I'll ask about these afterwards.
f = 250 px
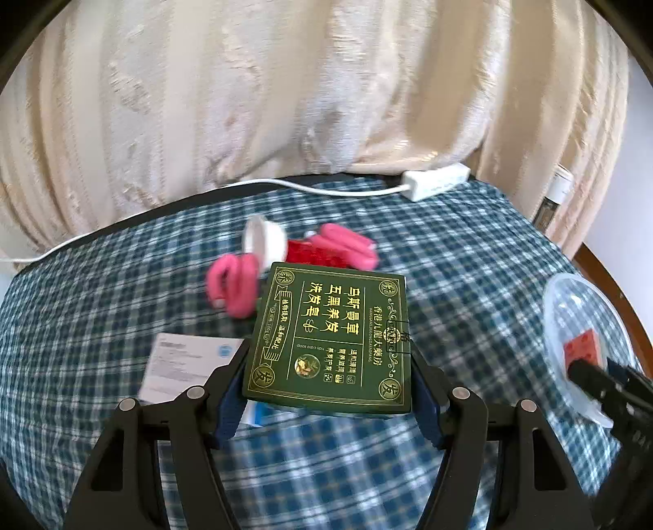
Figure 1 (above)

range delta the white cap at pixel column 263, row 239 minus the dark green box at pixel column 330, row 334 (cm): 13.2
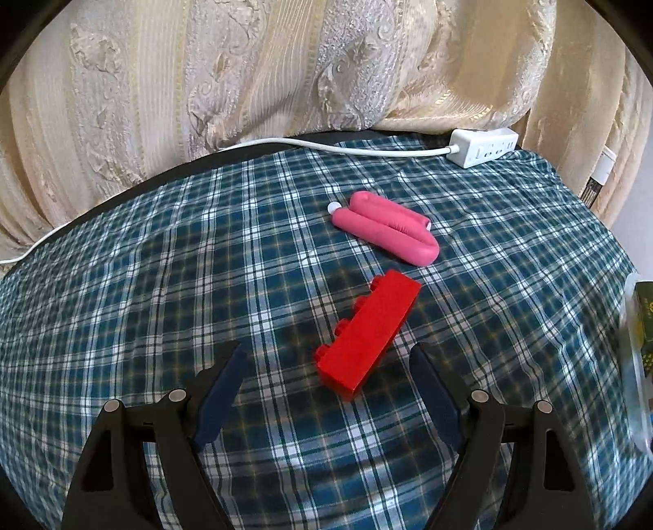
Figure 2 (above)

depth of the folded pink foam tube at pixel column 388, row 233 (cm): 16.3
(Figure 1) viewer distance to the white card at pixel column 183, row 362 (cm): 16.1
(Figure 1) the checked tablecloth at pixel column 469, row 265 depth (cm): 28.1
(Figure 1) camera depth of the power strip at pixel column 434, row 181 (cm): 37.9
